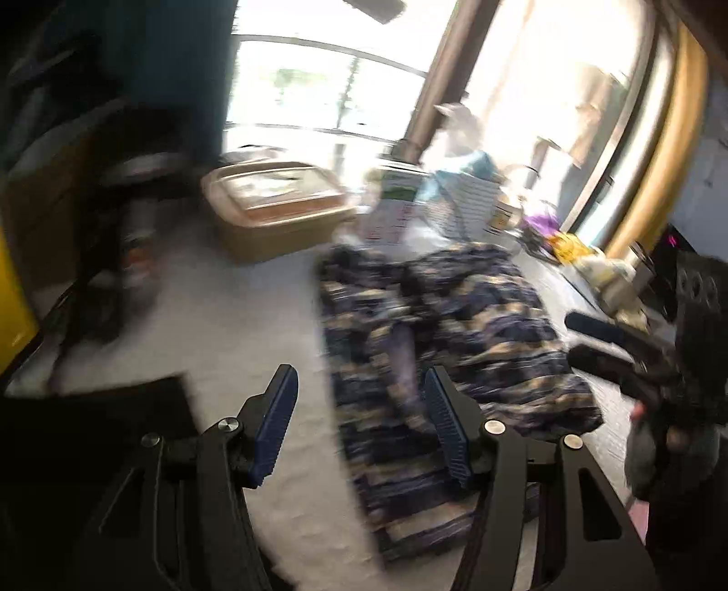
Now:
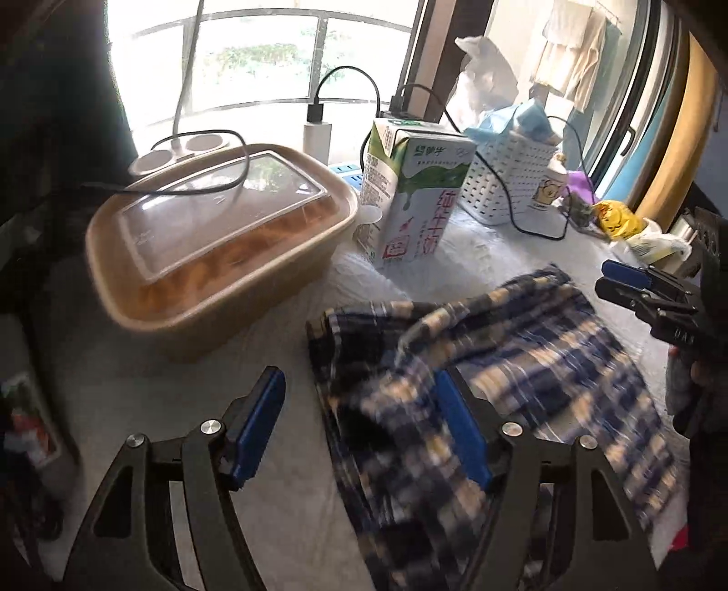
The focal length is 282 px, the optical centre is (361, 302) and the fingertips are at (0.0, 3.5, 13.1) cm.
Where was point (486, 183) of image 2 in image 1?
[446, 207]
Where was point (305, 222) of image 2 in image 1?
[325, 205]
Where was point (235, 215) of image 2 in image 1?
[286, 193]
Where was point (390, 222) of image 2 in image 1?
[372, 217]
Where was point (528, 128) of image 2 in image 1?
[475, 170]
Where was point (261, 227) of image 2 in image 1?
[299, 202]
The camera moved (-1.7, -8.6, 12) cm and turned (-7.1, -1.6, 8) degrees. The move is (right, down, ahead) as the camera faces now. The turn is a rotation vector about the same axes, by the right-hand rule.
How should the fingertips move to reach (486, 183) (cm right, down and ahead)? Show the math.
Same point in image 1: (446, 207)
Lens distortion: too large to triangulate
Depth ≈ 25.4 cm
Right of the camera ≈ 13.0 cm
Down from the camera ≈ -12.4 cm
Offset = (right, down, depth) - fingertips = (13.0, -12.4, 25.4) - (0.0, 3.5, 13.1) = (13.0, -15.9, 12.3) cm
If I closed now, would that point be between the fingertips? no
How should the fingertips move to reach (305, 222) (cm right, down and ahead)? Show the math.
Same point in image 1: (325, 205)
Lens distortion: too large to triangulate
Depth ≈ 15.1 cm
Right of the camera ≈ -3.1 cm
Down from the camera ≈ -4.5 cm
Offset = (right, down, depth) - fingertips = (-3.1, -4.5, 15.1) - (0.0, 3.5, 13.1) = (-3.1, -8.0, 2.0) cm
If I closed now, would that point be between the fingertips? no
